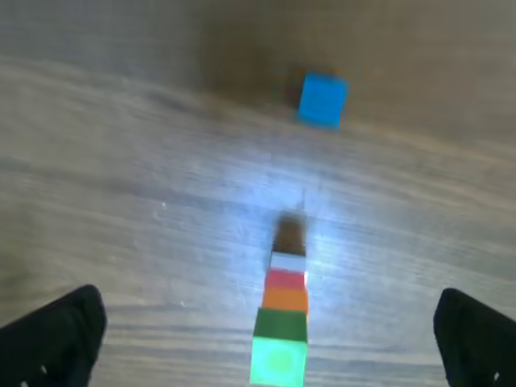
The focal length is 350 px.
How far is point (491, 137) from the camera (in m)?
0.238
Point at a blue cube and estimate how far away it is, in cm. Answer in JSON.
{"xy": [321, 99], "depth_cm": 21.2}
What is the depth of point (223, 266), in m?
0.270
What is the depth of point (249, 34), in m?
0.233
